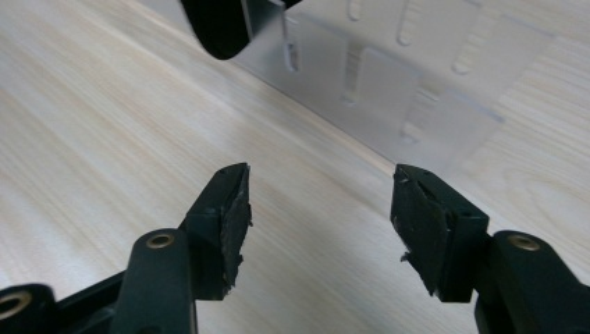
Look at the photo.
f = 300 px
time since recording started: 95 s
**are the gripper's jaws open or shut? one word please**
open

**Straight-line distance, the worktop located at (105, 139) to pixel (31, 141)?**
1.8 inches

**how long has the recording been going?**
95 seconds

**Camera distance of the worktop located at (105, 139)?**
7.5 inches

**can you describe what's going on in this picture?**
a pair of black gripper fingers with worn, ragged inner pads reaches in from the bottom of the view. beneath them is a pale surface with a wood-grain look. toward the top there's a translucent plastic piece with a row of slots, and something black and metallic near it.

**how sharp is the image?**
it's a bit soft and grainy, with the background looking slightly blurry.

